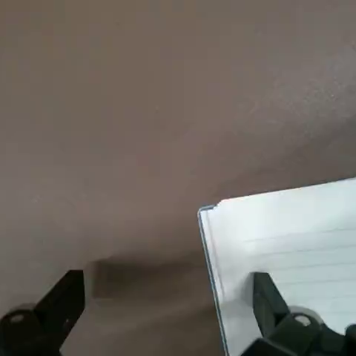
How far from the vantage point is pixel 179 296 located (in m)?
0.154

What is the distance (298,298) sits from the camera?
0.461 feet

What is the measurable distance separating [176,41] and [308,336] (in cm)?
14.5

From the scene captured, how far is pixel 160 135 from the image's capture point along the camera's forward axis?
0.155 m

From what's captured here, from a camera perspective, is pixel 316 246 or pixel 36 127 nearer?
pixel 316 246

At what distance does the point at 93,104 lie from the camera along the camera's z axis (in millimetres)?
160

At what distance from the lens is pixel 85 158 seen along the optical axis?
0.160 meters

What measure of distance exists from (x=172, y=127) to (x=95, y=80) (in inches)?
1.98

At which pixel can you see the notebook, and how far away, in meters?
(317, 244), 0.138 meters

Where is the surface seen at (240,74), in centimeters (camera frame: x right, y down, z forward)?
(3.3, -5.4, 15.0)

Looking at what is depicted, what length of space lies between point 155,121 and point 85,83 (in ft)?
0.148

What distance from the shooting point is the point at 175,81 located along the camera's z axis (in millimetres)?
154

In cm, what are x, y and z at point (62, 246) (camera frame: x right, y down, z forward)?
(-6.5, 3.8, 16.2)

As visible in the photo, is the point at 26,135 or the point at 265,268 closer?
the point at 265,268

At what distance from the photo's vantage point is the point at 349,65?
0.469 feet

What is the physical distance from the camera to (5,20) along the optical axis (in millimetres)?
166

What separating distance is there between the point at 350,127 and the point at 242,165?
0.189 feet
